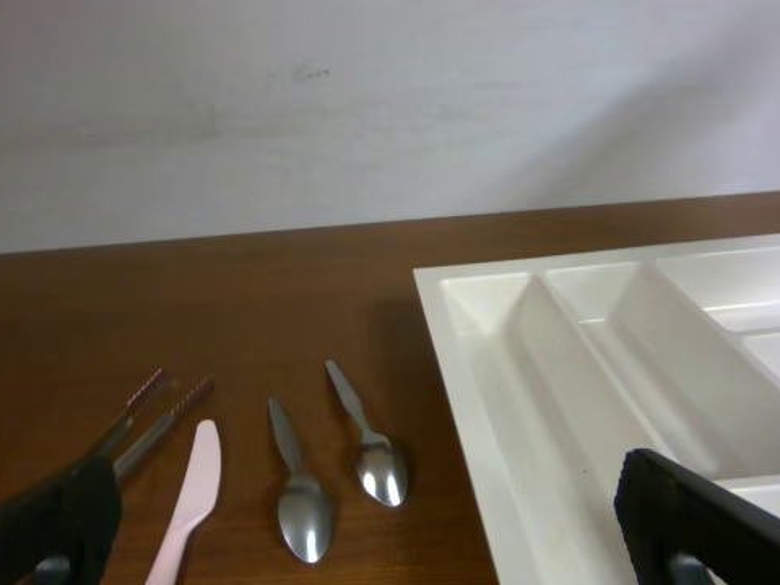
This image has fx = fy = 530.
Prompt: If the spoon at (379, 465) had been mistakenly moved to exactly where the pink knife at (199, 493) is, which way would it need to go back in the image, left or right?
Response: right

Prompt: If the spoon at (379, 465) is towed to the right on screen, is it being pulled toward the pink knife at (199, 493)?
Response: no

